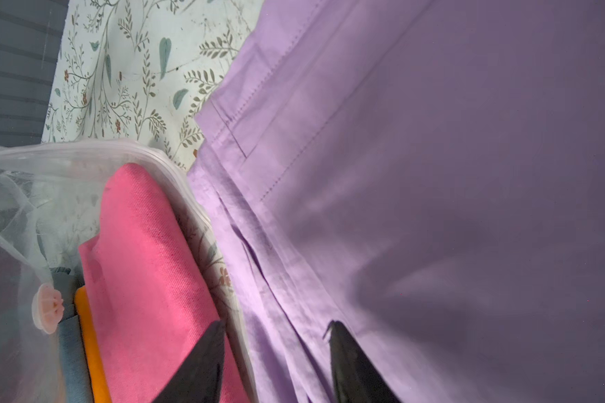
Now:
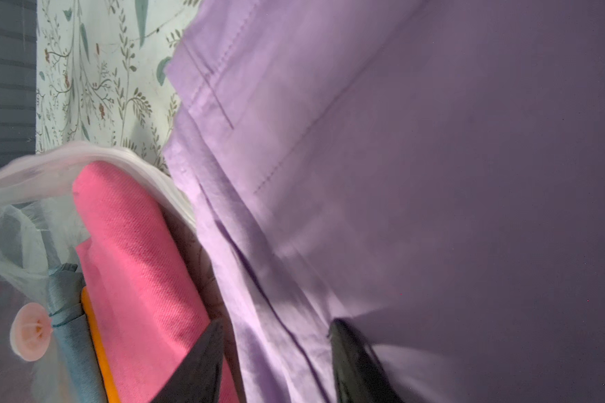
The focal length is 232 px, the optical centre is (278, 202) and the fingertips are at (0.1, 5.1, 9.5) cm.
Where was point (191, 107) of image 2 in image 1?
[214, 142]
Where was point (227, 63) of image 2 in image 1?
[242, 114]
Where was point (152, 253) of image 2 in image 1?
[168, 236]
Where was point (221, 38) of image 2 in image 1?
[238, 99]
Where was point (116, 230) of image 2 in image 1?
[140, 217]
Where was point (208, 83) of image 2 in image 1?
[228, 127]
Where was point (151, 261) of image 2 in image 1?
[167, 243]
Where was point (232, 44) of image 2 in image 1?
[246, 103]
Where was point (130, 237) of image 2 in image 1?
[151, 223]
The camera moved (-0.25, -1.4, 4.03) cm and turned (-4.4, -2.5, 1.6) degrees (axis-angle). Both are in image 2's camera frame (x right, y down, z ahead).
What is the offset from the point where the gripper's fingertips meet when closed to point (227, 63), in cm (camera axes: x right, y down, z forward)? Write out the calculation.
In image 1: (242, 114)
Lens distortion: small, but non-square pixels can throw off triangulation
Depth by eye ≈ 7.9 cm
Right of the camera ≈ -1.7 cm
Down from the camera ≈ -4.4 cm
From the fingertips = (right, down, depth) - fingertips = (-1.7, -4.4, 7.9) - (0.1, 5.1, 9.5) = (-1.8, -9.5, -1.6) cm
Is that point where the fingertips would close? no
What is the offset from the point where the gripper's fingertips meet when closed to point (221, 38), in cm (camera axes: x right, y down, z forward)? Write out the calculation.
In image 1: (238, 99)
Lens distortion: small, but non-square pixels can throw off triangulation
Depth by eye ≈ 7.7 cm
Right of the camera ≈ -1.9 cm
Down from the camera ≈ -5.1 cm
From the fingertips = (right, down, depth) - fingertips = (-1.9, -5.1, 7.7) - (0.1, 5.1, 9.5) = (-2.0, -10.2, -1.8) cm
Is that point where the fingertips would close? no
